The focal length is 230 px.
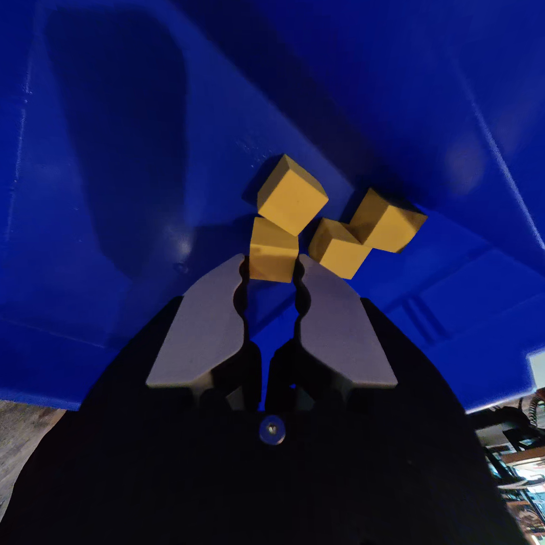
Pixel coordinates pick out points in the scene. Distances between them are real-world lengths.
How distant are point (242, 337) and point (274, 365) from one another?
110 mm

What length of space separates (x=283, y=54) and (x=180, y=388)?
0.129 metres

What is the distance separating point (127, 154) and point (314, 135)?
0.308 feet

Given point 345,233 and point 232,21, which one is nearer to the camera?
point 232,21

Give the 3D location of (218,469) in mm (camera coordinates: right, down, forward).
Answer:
(-10, 38, 44)

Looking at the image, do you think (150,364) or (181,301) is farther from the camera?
(181,301)

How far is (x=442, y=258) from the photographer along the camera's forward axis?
11.5 centimetres

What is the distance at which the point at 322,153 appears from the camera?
0.394 ft

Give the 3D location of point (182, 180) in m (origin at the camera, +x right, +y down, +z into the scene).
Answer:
(-0.049, -0.050, 0.124)

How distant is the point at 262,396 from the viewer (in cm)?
17.6

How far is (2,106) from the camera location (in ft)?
0.303

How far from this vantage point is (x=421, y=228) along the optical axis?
12.8 centimetres

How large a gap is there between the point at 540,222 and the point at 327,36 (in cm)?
8.0

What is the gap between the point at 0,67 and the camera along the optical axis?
8.4cm

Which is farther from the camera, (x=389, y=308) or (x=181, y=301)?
(x=389, y=308)

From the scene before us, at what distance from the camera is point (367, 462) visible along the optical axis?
4.5cm

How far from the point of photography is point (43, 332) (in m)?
0.192

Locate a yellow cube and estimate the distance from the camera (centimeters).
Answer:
(272, 255), 12.0 centimeters
